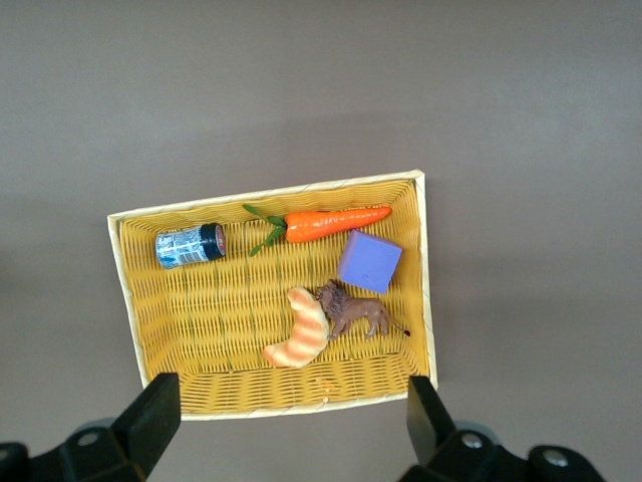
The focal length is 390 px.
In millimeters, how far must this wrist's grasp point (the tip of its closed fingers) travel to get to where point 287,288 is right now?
385

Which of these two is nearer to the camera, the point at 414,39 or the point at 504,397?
the point at 414,39

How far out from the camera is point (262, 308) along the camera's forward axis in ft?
1.810

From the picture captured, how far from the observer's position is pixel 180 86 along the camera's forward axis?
515mm

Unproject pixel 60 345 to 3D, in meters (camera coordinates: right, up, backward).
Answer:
(-0.387, -0.152, -0.566)

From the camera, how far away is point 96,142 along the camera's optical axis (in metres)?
0.526

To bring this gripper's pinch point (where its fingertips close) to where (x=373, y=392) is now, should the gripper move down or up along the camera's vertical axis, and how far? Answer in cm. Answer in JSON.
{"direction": "down", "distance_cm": 14.0}

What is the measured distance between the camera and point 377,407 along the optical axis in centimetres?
57.4

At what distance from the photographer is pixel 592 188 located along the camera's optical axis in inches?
20.76

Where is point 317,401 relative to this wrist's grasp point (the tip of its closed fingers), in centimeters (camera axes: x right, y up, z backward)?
(0.3, -15.1, -35.1)

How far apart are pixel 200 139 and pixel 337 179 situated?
0.194 metres

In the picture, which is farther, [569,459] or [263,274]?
[263,274]

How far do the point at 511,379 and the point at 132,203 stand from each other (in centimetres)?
59.7

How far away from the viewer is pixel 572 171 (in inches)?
20.66

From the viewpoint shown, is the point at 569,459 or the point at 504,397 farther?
the point at 504,397

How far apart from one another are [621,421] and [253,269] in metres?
0.585

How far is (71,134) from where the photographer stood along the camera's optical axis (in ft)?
1.720

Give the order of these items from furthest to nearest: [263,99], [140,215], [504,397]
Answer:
1. [504,397]
2. [263,99]
3. [140,215]

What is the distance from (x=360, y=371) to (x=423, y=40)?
1.494 feet

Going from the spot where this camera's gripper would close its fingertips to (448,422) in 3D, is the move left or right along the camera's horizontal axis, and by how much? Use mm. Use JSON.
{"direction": "right", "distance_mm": 48}

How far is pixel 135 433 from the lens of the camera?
114 millimetres

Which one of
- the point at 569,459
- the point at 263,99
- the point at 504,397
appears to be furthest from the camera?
the point at 504,397

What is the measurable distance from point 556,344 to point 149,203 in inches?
24.09

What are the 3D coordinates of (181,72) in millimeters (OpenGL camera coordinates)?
(-189, 226, -512)

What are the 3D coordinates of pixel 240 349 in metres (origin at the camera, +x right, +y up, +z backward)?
(-0.121, -0.156, -0.562)

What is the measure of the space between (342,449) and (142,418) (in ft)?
1.764

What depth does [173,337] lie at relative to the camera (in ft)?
1.832
